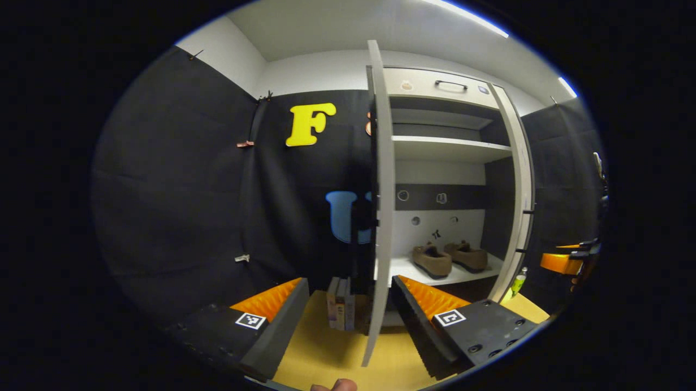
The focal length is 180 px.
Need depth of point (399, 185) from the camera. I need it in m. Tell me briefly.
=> It's about 0.698 m away.
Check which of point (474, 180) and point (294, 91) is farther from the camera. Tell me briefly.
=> Point (294, 91) is farther.
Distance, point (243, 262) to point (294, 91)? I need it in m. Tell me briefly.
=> ~1.275 m
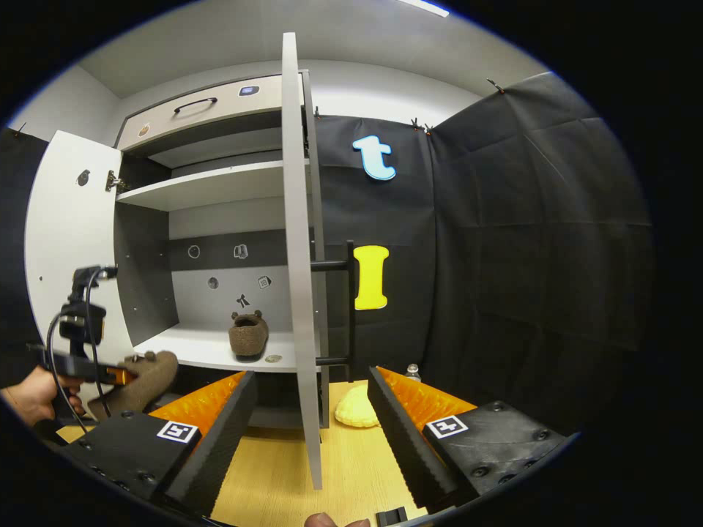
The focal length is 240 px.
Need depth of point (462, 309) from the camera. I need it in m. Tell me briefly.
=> It's about 0.993 m away.
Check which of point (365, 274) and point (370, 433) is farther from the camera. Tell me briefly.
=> Point (365, 274) is farther.
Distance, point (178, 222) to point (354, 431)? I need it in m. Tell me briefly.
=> ~0.961 m
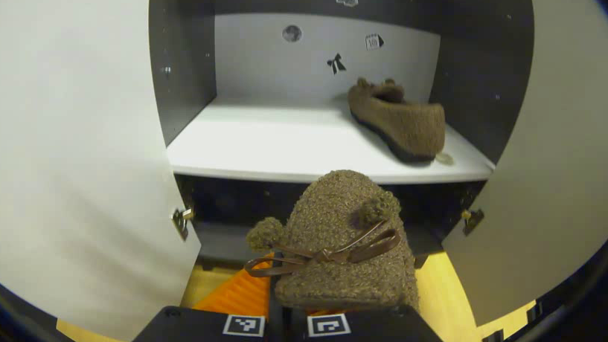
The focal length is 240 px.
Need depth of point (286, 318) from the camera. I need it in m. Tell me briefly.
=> It's about 0.081 m away.
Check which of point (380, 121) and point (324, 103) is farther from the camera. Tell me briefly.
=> Point (324, 103) is farther.
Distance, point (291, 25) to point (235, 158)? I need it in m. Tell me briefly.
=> ~0.334 m
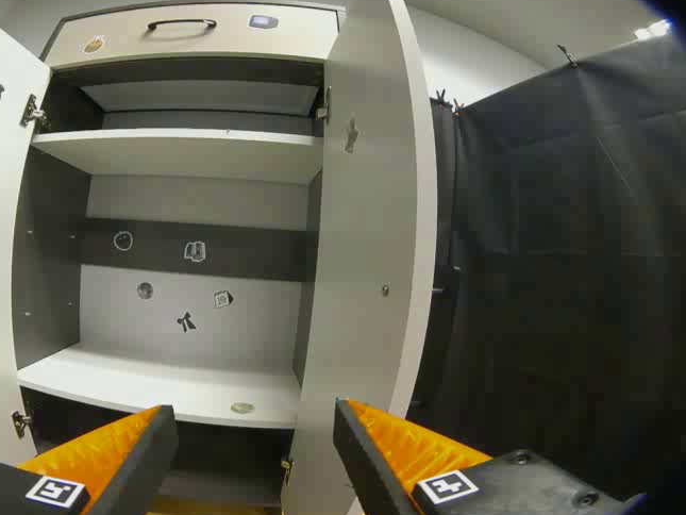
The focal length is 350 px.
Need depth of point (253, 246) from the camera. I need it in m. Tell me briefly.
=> It's about 0.709 m away.
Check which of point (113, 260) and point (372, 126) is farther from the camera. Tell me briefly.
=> Point (113, 260) is farther.
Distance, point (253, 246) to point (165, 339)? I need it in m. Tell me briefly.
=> ~0.310 m
